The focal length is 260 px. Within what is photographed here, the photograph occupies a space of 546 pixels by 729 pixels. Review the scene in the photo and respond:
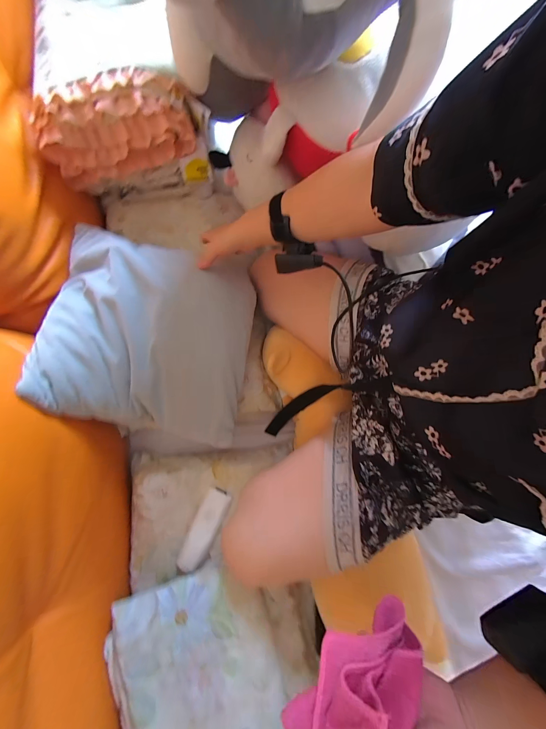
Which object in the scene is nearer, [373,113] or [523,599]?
[523,599]

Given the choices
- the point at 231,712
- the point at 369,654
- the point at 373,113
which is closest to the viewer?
the point at 369,654

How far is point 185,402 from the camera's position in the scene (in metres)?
0.459

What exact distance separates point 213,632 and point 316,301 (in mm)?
632

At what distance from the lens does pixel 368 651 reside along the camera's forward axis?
230mm

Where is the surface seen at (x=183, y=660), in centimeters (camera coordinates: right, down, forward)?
(-14.3, 47.5, 41.9)

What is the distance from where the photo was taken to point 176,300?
47.6 cm

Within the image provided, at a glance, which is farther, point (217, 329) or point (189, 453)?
point (189, 453)

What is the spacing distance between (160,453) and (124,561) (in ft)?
0.647

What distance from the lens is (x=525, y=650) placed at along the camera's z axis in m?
0.228

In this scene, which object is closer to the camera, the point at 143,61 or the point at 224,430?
the point at 224,430

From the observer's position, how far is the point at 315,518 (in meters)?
0.375

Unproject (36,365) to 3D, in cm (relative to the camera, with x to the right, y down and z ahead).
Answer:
(-35.7, 0.2, 39.4)

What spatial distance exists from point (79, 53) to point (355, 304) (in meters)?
0.739

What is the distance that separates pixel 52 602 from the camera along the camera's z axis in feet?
1.235

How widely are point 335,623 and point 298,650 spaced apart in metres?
0.096

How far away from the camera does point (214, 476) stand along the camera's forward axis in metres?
0.524

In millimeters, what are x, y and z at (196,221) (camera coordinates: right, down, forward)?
(-168, -316, 578)

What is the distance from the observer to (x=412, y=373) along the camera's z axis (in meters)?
0.302

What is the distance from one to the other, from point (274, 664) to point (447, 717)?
1.148ft

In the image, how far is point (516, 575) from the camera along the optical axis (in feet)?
1.821

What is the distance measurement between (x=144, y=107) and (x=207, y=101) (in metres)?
0.115

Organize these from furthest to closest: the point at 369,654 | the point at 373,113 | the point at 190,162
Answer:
the point at 190,162, the point at 373,113, the point at 369,654
